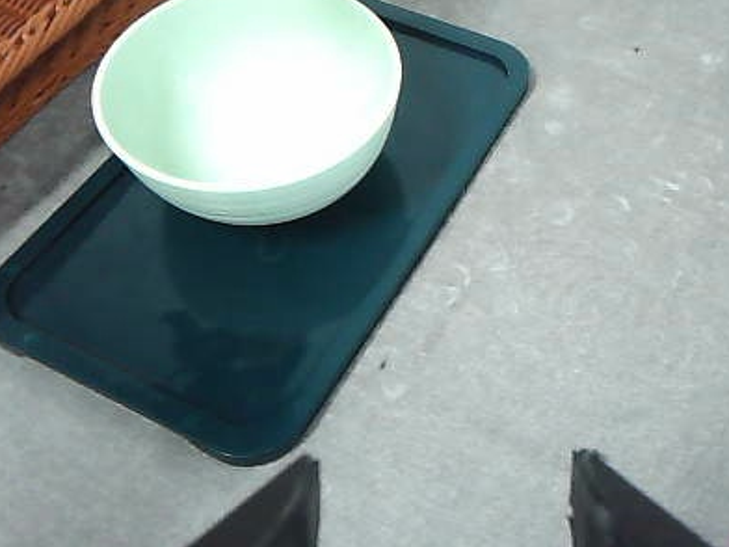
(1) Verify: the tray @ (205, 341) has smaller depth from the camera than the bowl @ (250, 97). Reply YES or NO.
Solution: YES
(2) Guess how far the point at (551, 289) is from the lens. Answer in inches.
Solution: 14.8 in
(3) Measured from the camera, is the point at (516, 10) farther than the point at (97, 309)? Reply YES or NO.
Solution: YES
